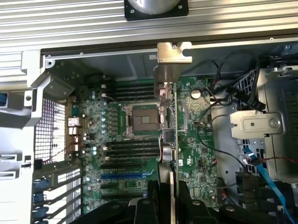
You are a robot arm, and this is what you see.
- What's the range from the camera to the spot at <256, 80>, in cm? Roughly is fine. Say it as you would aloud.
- Thirty centimetres
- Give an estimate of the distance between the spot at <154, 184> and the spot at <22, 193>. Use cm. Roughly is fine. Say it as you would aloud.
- Twenty-two centimetres
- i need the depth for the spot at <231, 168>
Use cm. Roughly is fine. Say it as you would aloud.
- Thirty-nine centimetres
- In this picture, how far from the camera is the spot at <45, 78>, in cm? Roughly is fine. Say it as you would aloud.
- Twenty-eight centimetres
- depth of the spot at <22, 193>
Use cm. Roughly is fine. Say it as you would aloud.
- Twenty-five centimetres
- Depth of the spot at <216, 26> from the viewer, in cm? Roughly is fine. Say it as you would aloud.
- Forty-four centimetres
